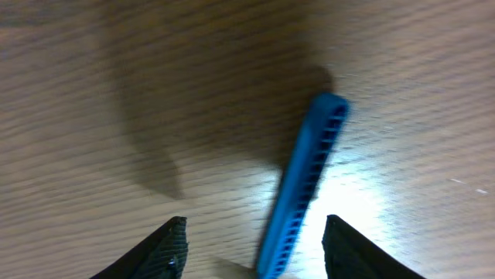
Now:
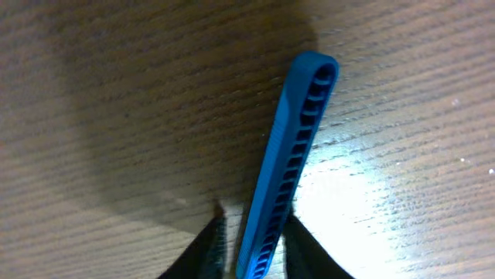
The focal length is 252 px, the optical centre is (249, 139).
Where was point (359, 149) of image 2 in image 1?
[366, 169]
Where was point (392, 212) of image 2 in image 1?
[394, 223]
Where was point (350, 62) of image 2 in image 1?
[359, 99]
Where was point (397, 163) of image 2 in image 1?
[399, 181]
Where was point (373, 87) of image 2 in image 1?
[378, 119]
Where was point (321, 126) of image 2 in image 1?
[334, 149]
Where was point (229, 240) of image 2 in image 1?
[251, 241]
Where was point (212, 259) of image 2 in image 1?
on the gripper
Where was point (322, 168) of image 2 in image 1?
[333, 182]
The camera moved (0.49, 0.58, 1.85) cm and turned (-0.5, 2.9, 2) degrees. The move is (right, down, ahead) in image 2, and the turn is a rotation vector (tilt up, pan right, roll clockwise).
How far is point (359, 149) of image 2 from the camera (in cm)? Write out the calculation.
In image 1: (366, 169)
Lens distortion: small
With the camera's turn undone = (366, 169) rotated by (0.5, -2.9, -2) degrees = (352, 162)
Parallax in y = 162 - 149 = 13 px
Pixels from centre = 162 - 139 = 23 px
Depth = (focal length × move down - pixels from centre × move ahead) / parallax = (252 × 0.58 - 23 × 1.85) / 13 = (146.16 - 42.55) / 13 = 103.61 / 13 = 8.0 cm
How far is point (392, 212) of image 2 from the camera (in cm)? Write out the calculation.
In image 1: (394, 223)
Lens distortion: small
With the camera's turn undone = (394, 223) rotated by (0.5, -2.9, -2) degrees = (380, 214)
Parallax in x = 380 - 392 = -12 px
Pixels from centre = 380 - 249 = 131 px
Depth = (focal length × move right - pixels from centre × move ahead) / parallax = (252 × 0.49 - 131 × 1.85) / (-12) = (123.48 - 242.35) / (-12) = -118.87 / (-12) = 9.9 cm
